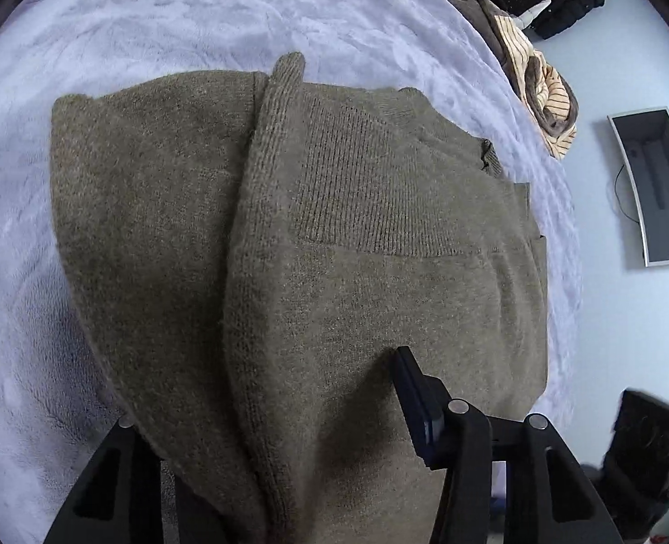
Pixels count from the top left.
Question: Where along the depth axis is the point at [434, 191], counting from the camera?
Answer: 0.167 m.

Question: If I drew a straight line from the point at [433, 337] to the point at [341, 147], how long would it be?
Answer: 0.110 m.

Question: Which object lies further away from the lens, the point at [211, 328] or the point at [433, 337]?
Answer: The point at [433, 337].

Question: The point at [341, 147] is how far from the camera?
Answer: 0.127 m.

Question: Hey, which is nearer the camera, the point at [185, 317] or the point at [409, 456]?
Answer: The point at [185, 317].

